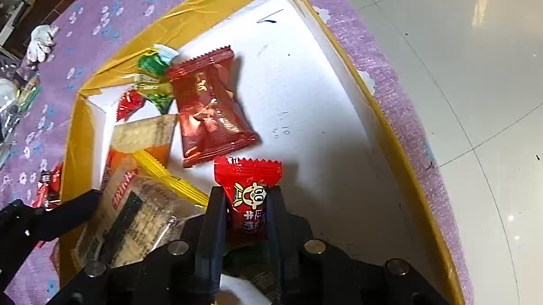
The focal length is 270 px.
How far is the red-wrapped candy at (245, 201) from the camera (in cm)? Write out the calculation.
True size ~ 3.3 cm
Endpoints: (243, 231), (248, 159)
Apparent size = sqrt((248 - 243)**2 + (231 - 159)**2) = 72 px
Distance from the camera = focal length * true size / apparent size = 270 * 3.3 / 72 = 12.4 cm
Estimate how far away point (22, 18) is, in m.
0.997
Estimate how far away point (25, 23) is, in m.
1.032
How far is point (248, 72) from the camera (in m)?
0.196
